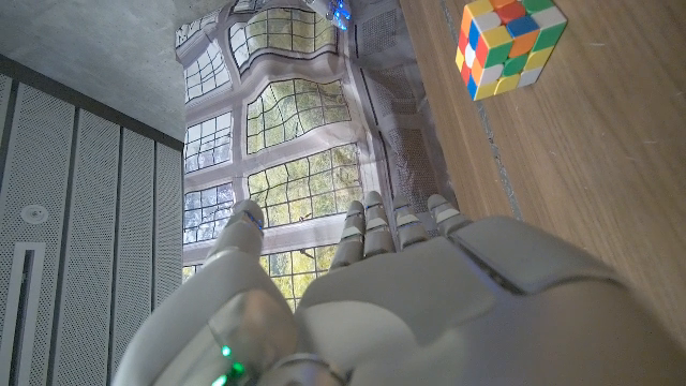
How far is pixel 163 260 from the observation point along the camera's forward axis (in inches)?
55.50

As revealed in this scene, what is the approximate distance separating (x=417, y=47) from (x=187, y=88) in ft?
2.782

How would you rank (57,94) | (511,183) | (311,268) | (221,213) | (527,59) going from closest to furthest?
(527,59) → (511,183) → (311,268) → (221,213) → (57,94)

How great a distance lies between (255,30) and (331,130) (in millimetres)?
411

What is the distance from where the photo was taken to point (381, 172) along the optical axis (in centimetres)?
58.5

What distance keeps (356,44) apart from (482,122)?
1.799 feet

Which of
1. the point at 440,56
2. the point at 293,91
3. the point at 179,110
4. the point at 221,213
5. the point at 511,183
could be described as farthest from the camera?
the point at 179,110

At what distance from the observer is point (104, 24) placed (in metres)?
0.949

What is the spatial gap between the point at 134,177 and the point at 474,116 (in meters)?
1.699

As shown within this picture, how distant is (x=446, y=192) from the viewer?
59.0cm

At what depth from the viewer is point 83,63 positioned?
1.082m

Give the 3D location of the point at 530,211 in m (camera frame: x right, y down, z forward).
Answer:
(0.228, 0.013, 0.283)

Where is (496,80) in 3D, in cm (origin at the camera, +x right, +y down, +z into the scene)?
(14.4, -9.9, 21.7)

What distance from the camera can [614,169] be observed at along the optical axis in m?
0.168

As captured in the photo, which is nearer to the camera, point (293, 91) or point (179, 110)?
point (293, 91)

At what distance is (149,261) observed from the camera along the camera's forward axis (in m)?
1.333

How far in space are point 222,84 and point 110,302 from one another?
3.588ft

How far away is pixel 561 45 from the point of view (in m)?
0.190

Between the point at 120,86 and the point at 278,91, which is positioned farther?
the point at 120,86

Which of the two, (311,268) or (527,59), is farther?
(311,268)

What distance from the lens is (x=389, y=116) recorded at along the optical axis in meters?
0.628

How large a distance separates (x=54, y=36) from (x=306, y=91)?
3.751 ft

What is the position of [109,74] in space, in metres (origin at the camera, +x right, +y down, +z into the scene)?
(-1.096, -0.552, 1.147)
